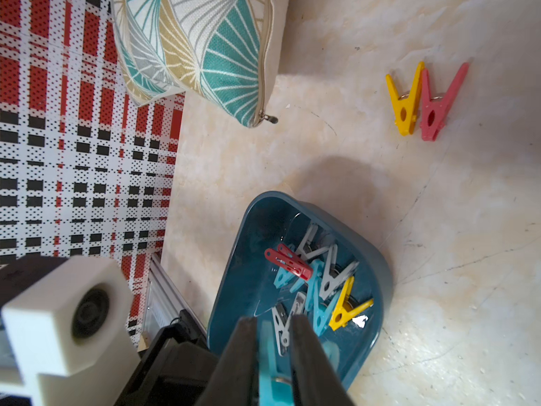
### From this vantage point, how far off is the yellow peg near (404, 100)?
20.0 cm

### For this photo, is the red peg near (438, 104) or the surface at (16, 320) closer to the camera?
the surface at (16, 320)

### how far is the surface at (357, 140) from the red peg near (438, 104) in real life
7.2 cm

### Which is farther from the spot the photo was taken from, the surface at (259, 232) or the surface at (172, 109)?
the surface at (172, 109)

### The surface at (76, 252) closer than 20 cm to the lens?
no

